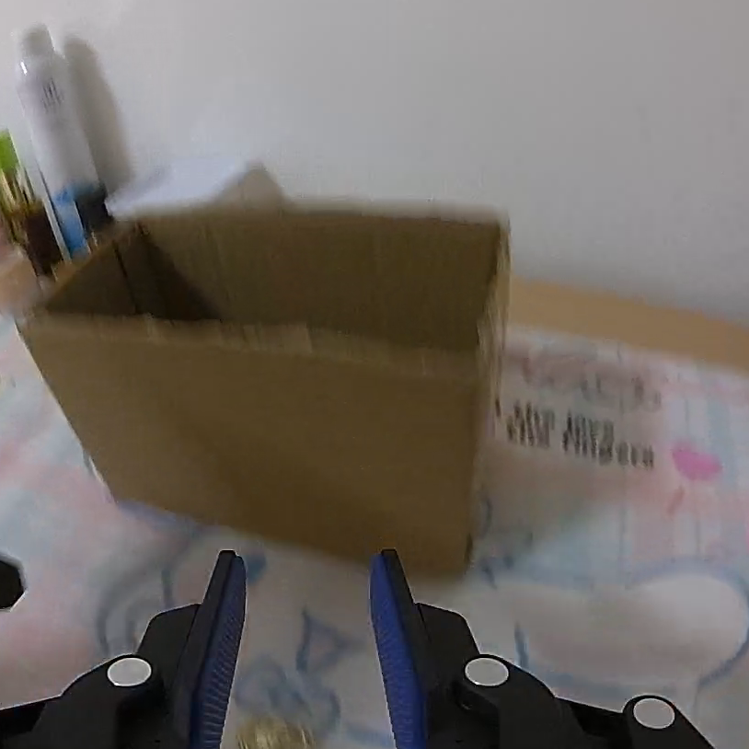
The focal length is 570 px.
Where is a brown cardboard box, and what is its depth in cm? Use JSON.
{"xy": [274, 374], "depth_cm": 16.7}
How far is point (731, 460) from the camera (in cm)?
24.0
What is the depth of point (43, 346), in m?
0.20
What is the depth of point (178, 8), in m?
0.35
